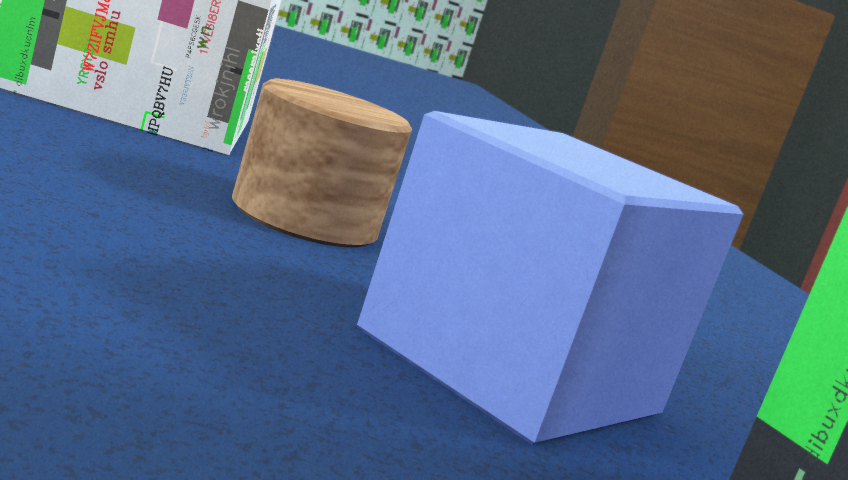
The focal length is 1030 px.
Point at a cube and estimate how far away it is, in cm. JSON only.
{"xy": [544, 275], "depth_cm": 18.9}
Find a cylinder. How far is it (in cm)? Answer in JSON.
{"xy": [320, 164], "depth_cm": 26.6}
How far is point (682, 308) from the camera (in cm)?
21.3
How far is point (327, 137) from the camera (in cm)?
26.4
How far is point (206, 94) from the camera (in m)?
0.33
